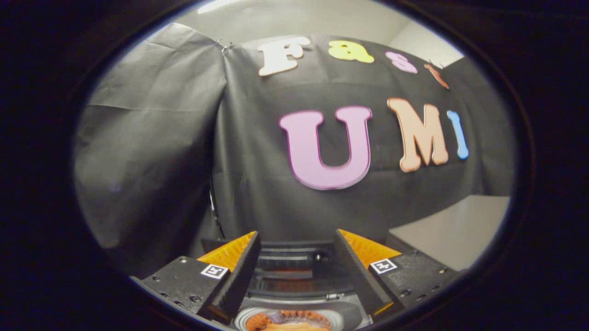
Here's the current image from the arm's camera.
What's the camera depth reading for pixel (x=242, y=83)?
Approximately 18.0 in.

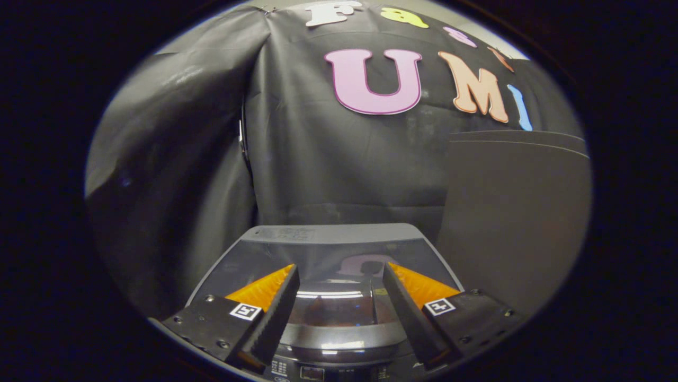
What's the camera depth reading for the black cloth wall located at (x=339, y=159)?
Approximately 18.1 in.

